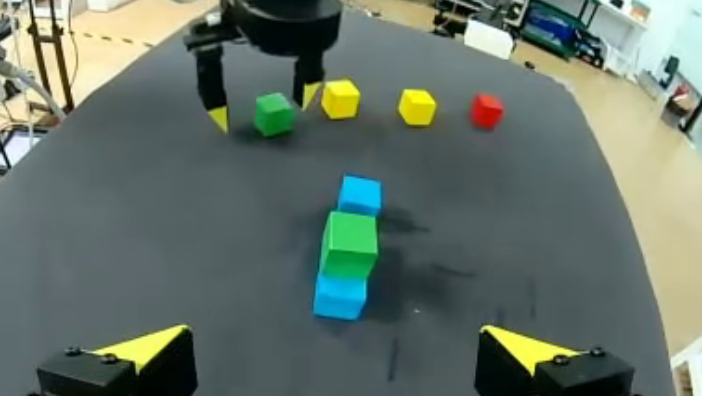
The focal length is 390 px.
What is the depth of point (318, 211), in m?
0.327
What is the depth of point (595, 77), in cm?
318.2
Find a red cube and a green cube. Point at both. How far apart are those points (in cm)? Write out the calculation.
Red cube: pixel (483, 110), depth ≈ 46.9 cm
Green cube: pixel (348, 240), depth ≈ 23.5 cm
Difference across the image ≈ 21.6 cm
Depth difference = 46.9 − 23.5 = 23.4 cm
Total distance = √(difference across the image² + depth difference²) = √(21.6² + 23.4²) = 31.8 cm
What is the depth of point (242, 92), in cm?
43.1
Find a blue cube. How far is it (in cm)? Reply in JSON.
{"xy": [361, 198], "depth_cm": 30.5}
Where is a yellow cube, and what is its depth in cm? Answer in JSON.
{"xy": [418, 106], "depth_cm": 43.3}
